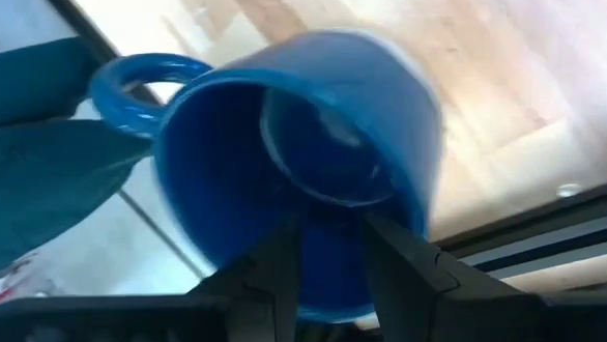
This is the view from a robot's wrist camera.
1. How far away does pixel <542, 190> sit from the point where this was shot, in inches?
6.4 inches
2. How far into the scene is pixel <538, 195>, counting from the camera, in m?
0.165 meters
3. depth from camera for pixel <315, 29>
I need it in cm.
17.0 centimeters
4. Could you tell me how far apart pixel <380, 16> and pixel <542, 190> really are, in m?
0.114 meters
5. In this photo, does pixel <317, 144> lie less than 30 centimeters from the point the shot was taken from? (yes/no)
Yes
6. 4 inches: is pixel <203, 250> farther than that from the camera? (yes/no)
Yes
